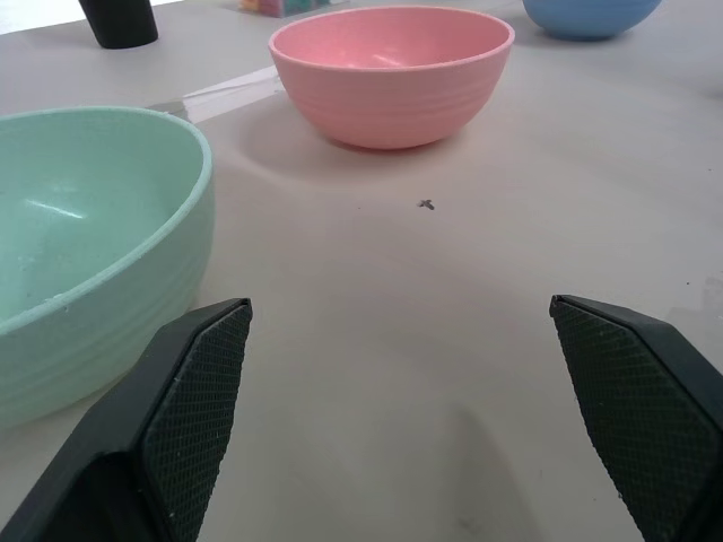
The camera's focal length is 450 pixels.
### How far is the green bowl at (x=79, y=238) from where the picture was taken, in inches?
It's 7.7 in away.

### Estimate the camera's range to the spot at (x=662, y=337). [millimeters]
Depth: 73 mm.

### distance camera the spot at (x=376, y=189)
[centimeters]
22.9 cm, roughly.

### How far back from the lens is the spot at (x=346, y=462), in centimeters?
About 11.8 cm from the camera.

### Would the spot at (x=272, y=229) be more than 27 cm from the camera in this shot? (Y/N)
N

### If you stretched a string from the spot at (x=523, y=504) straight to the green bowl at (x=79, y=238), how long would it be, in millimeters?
Roughly 200 mm in a straight line.

